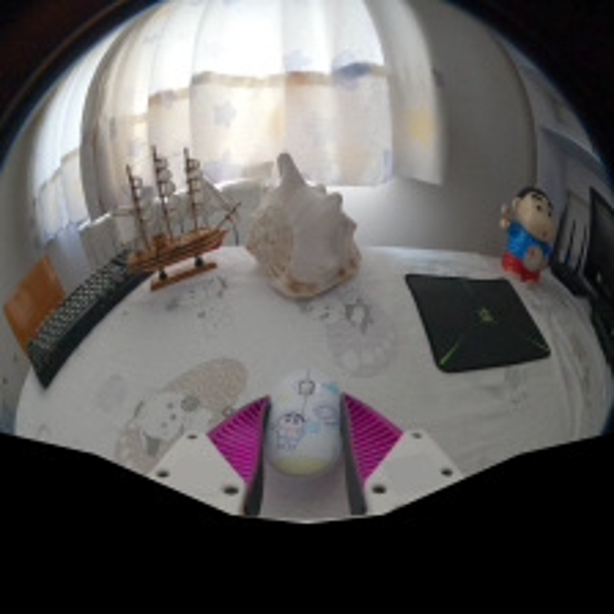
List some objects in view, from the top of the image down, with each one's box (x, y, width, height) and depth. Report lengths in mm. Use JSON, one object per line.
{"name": "wooden model sailing ship", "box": [112, 148, 129, 143], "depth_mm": 334}
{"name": "white conch shell", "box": [247, 154, 115, 145], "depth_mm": 307}
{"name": "black mouse pad", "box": [406, 274, 145, 99], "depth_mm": 279}

